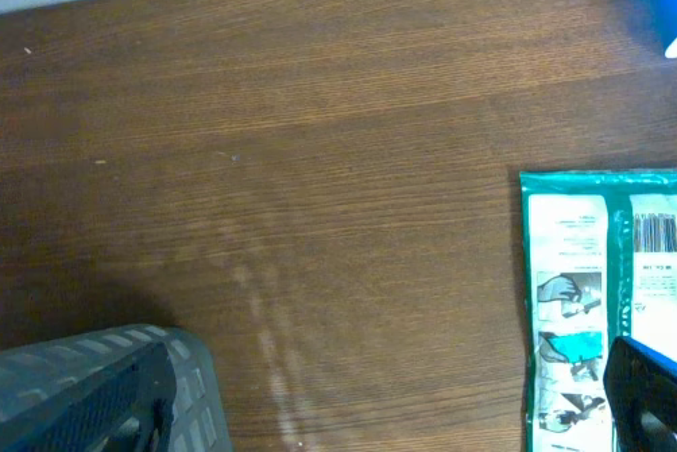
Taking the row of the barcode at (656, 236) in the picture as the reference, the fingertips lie below it.
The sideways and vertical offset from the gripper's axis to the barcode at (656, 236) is 20.9 cm right and 9.9 cm down.
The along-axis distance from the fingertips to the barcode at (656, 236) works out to 23.1 cm.
